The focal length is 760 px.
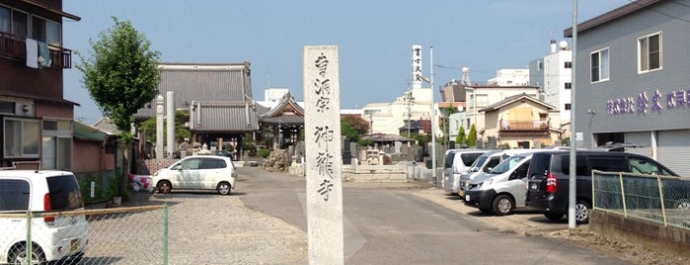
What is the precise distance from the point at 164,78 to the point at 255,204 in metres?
45.2

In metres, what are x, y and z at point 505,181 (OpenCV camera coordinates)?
(4.51, 1.37, 21.23)

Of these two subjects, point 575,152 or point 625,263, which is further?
point 575,152

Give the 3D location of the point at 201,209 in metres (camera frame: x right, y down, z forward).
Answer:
(-4.48, 2.40, 23.73)

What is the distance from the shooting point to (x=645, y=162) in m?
18.7

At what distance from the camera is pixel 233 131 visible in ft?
200

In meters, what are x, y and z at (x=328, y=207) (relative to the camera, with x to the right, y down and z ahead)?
(-0.20, 0.87, 8.82)

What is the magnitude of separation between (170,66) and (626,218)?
60596mm

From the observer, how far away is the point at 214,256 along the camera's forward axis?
522 inches

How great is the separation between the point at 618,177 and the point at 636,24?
14.8 meters

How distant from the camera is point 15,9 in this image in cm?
2016

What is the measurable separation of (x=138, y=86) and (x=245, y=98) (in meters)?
43.1

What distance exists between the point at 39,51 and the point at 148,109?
43.7 meters

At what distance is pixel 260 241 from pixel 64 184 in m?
4.92

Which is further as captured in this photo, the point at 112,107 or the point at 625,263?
the point at 112,107

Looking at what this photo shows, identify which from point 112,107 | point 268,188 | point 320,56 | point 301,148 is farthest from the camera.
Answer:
point 301,148

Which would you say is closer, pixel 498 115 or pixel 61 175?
pixel 61 175

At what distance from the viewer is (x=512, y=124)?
6569 centimetres

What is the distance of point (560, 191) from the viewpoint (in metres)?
18.2

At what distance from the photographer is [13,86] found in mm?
19766

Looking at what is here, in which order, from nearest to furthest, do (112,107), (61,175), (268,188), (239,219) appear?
1. (61,175)
2. (239,219)
3. (112,107)
4. (268,188)

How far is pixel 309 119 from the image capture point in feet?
29.0

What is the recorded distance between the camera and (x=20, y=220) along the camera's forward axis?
1058 centimetres
